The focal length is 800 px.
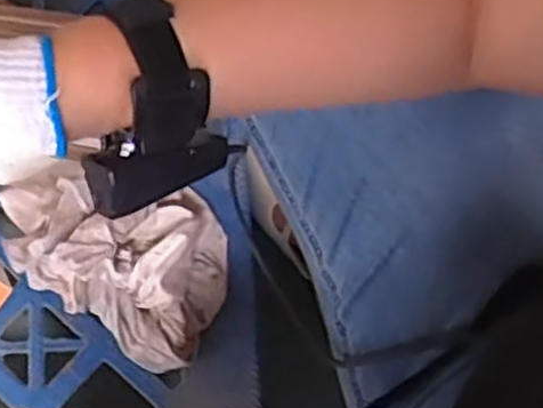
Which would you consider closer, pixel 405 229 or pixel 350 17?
pixel 350 17

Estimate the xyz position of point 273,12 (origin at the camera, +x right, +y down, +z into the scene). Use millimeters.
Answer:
(0, -85, 361)

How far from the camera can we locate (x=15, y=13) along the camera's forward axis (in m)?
0.728

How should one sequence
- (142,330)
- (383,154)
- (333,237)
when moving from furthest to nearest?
(142,330)
(333,237)
(383,154)

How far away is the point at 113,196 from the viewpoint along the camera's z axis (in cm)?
38.8

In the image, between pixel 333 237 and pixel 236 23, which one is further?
pixel 333 237

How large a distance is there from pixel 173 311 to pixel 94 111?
335 mm

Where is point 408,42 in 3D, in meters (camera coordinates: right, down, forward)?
(0.063, -0.074, 0.381)

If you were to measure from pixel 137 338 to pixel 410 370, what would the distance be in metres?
0.274

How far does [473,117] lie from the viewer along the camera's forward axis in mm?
441

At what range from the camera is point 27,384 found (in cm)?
68.1

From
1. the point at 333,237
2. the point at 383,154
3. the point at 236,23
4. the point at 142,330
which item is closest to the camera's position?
the point at 236,23

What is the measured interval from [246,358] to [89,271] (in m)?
0.165

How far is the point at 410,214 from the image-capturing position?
462mm

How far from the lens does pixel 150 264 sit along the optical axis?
0.666m

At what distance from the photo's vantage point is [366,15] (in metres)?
0.369

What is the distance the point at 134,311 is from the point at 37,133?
36.5cm

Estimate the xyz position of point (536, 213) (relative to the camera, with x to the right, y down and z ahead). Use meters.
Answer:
(0.149, 0.006, 0.466)

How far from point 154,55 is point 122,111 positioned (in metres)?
0.029

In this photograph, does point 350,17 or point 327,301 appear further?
point 327,301

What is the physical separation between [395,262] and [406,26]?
0.157m

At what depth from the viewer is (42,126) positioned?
1.076 ft

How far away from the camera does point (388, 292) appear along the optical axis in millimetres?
494
